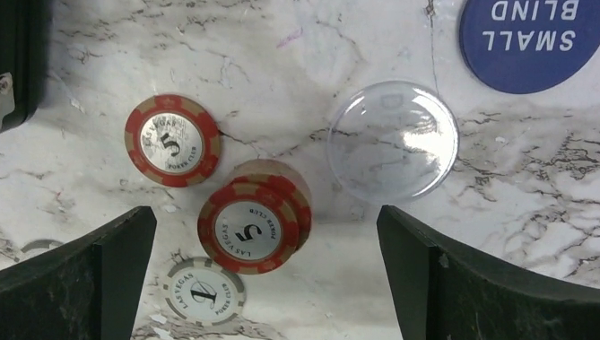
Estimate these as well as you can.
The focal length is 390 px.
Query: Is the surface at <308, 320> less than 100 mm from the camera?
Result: no
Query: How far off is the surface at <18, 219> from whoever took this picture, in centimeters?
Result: 17.8 cm
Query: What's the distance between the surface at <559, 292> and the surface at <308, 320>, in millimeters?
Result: 144 mm
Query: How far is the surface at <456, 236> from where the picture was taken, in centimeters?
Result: 17.3 cm
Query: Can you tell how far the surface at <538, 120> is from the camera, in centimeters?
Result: 15.1 cm
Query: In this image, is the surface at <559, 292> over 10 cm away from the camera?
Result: no
